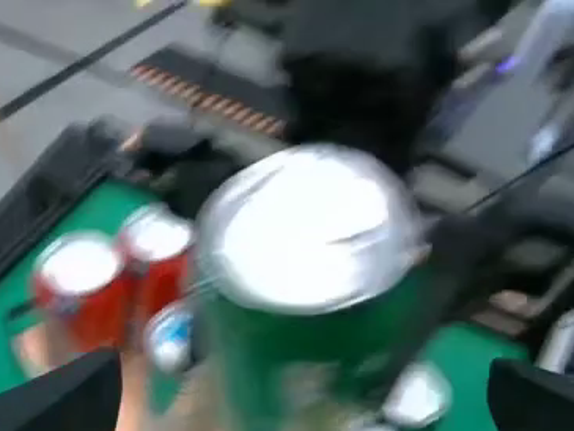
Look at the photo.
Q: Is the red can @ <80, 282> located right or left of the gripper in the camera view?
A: left
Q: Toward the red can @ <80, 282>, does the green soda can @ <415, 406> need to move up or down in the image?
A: up
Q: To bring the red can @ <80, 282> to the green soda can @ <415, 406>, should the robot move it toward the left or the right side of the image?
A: right
